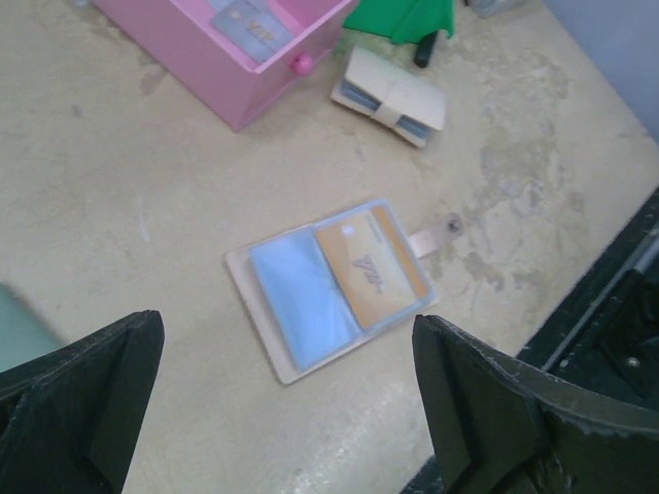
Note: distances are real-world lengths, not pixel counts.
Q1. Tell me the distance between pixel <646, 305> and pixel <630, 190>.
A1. 6.5 inches.

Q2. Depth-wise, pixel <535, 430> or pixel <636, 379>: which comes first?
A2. Pixel <535, 430>.

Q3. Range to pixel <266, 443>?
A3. 11.9 inches.

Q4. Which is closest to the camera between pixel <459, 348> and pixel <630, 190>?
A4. Pixel <459, 348>.

